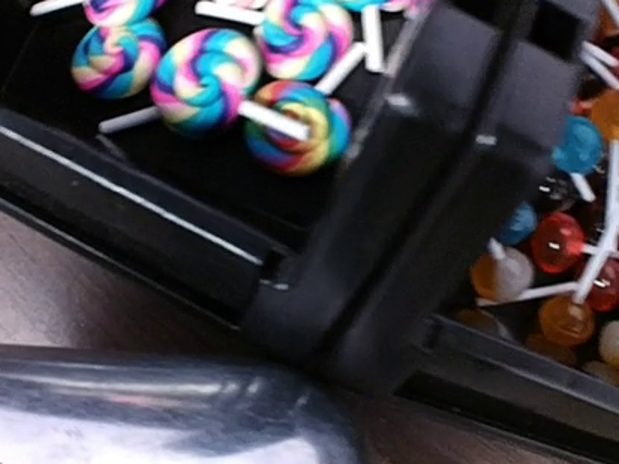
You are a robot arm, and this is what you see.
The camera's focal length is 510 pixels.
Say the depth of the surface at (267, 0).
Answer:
About 125 mm.
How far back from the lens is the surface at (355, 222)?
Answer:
About 67 mm.
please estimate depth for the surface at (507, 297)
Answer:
About 118 mm.
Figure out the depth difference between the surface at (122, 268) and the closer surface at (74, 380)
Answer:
About 24 mm.
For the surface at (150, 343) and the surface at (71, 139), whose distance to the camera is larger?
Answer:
The surface at (150, 343).
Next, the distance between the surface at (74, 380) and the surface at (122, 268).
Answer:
About 29 mm.
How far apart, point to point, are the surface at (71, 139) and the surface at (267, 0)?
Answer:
About 67 mm.
